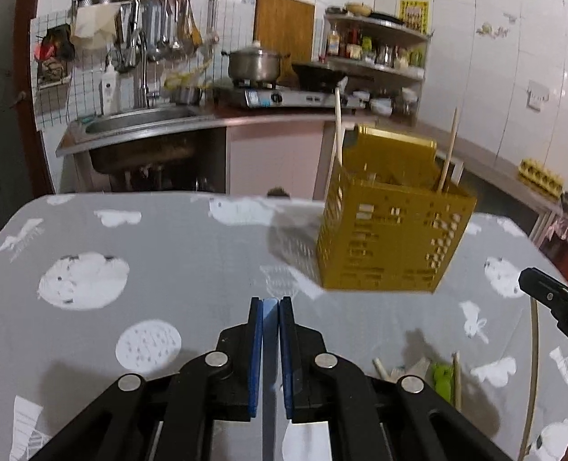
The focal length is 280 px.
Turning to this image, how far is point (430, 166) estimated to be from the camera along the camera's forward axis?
11.98 inches

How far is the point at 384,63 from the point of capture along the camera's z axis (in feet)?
5.06

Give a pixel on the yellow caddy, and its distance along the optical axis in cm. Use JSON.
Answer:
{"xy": [391, 238], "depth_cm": 26.8}

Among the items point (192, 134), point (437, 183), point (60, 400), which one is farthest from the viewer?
point (192, 134)

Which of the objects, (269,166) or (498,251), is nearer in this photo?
(498,251)

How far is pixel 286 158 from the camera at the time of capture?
1279 millimetres

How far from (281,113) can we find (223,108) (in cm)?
25.7

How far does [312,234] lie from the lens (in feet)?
1.25

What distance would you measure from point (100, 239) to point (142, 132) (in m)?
0.61

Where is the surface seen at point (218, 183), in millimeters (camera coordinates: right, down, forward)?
(-279, -205, 1170)

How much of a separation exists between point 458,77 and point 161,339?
2.08m

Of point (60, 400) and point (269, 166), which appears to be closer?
point (60, 400)

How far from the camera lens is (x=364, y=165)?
0.30 m

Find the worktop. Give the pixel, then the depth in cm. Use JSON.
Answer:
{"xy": [161, 266], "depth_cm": 29.6}

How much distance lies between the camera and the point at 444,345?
0.24 m

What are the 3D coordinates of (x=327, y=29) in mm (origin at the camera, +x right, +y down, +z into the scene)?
(318, -1396, 1562)

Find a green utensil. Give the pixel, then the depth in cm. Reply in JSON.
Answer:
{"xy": [442, 377], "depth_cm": 20.1}

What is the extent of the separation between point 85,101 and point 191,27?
64.4 centimetres

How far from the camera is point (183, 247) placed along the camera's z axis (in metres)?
0.33

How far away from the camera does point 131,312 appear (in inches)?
9.29
